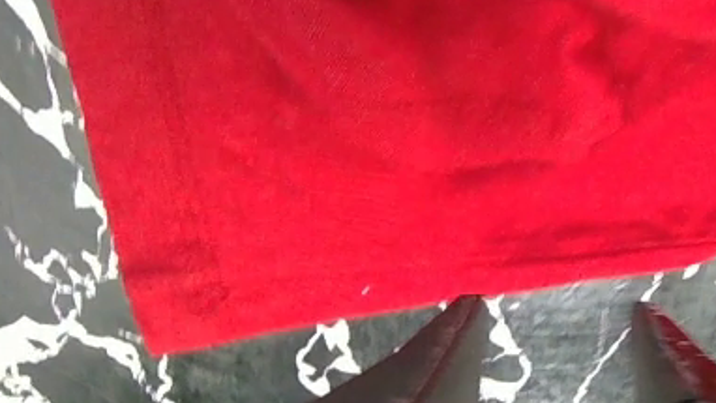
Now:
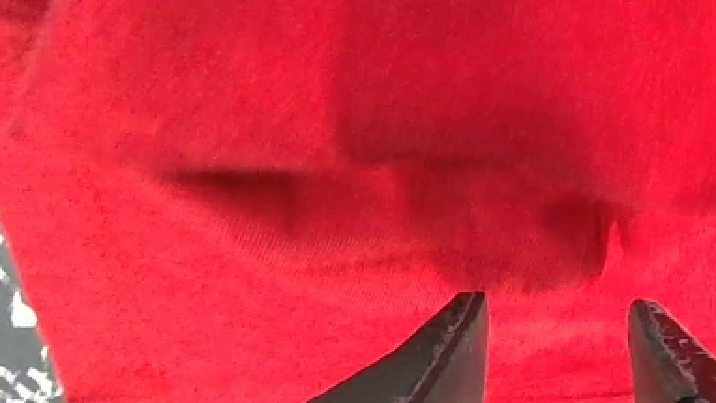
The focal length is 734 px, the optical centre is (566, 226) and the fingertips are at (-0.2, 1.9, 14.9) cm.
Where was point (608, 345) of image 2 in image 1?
[613, 205]
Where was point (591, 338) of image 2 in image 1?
[600, 195]
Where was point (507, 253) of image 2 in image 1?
[540, 96]
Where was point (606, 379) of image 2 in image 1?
[610, 240]
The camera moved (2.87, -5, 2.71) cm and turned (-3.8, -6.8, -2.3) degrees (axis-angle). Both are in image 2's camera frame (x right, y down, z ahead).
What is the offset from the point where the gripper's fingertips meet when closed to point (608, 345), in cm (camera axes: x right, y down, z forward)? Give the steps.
In image 1: (613, 205)
Lens distortion: small
With the camera's turn undone = (613, 205) rotated by (3.8, 6.8, 2.3) degrees = (704, 159)
Parallax in y = 159 - 345 = -186 px
Pixels from centre = 159 - 226 = -67 px
Depth = (focal length · move down - pixels from centre · move ahead) / parallax = (734 · (-5) - (-67) · 2.71) / (-186) = (-3670 - (-181.57)) / (-186) = -3488.43 / (-186) = 18.8 cm
Right of the camera = (x - centre x) · depth / focal length = (608 - 566) · 18.8 / 734 = 1.1 cm
Down from the camera = (y - centre y) · depth / focal length = (345 - 226) · 18.8 / 734 = 3.0 cm
From the fingertips = (right, down, depth) - fingertips = (1.1, 3.0, 18.8) - (-0.2, 1.9, 14.9) = (1.3, 1.1, 3.9) cm
Between the fingers? no
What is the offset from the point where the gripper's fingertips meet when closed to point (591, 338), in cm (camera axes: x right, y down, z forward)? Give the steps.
In image 1: (600, 195)
Lens distortion: small
With the camera's turn undone = (600, 195) rotated by (3.8, 6.8, 2.3) degrees = (691, 148)
Parallax in y = 148 - 338 = -190 px
Pixels from centre = 148 - 226 = -78 px
Depth = (focal length · move down - pixels from centre · move ahead) / parallax = (734 · (-5) - (-78) · 2.71) / (-190) = (-3670 - (-211.38)) / (-190) = -3458.62 / (-190) = 18.2 cm
Right of the camera = (x - centre x) · depth / focal length = (591 - 566) · 18.2 / 734 = 0.6 cm
Down from the camera = (y - centre y) · depth / focal length = (338 - 226) · 18.2 / 734 = 2.8 cm
From the fingertips = (right, down, depth) - fingertips = (0.6, 2.8, 18.2) - (-0.2, 1.9, 14.9) = (0.8, 0.9, 3.3) cm
Between the fingers? no
